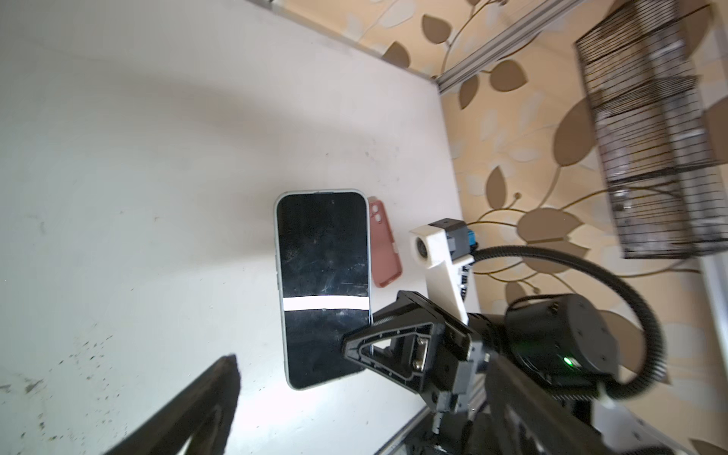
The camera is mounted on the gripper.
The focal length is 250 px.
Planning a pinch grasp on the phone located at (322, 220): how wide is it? Approximately 3.0 inches.
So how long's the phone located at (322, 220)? Maybe 5.9 inches.
